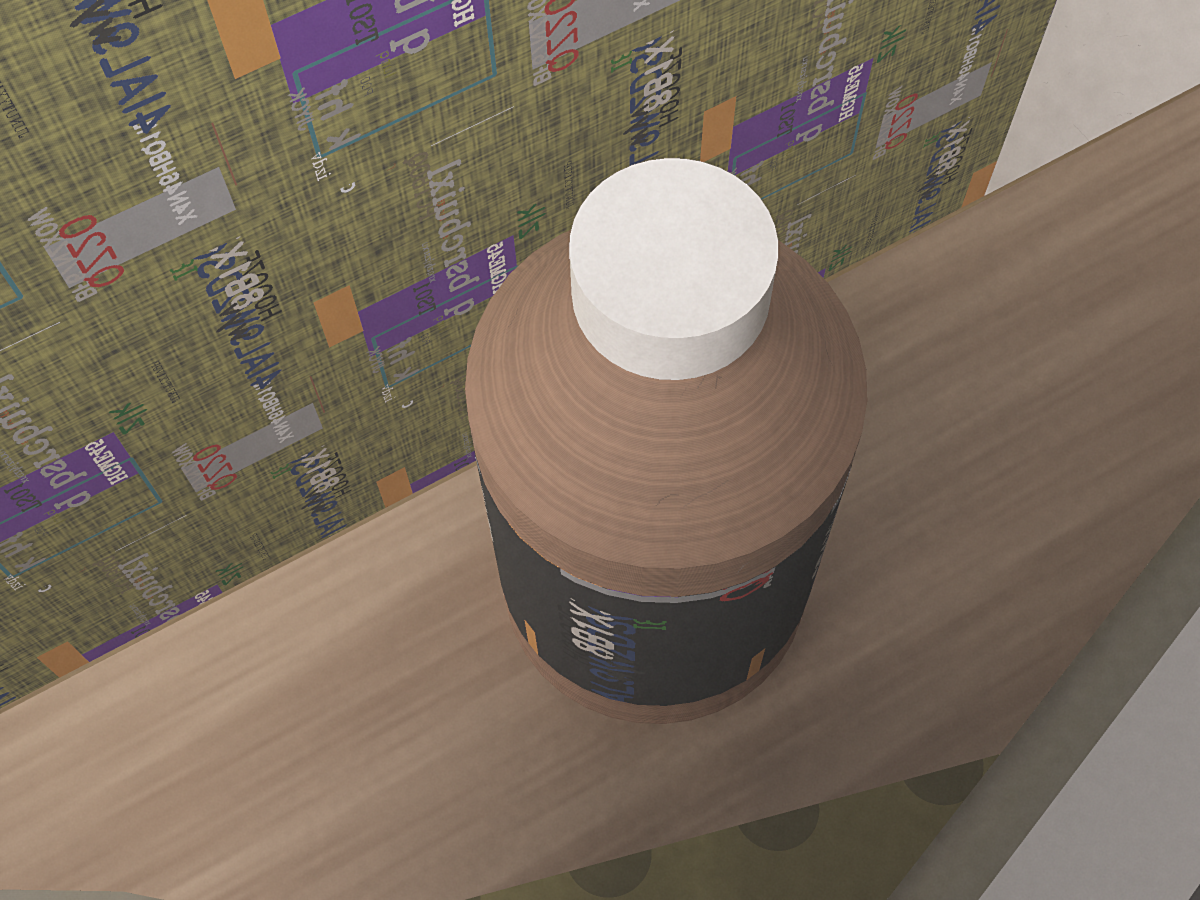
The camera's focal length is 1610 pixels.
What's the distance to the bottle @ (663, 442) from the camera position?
About 24.6 cm.
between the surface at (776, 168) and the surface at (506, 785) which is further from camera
The surface at (776, 168).
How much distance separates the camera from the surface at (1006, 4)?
About 67.7 cm.
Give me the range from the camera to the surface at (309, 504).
About 72.3 cm.
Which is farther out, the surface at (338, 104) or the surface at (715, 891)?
The surface at (338, 104).
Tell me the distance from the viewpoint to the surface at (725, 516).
About 25.3 cm.
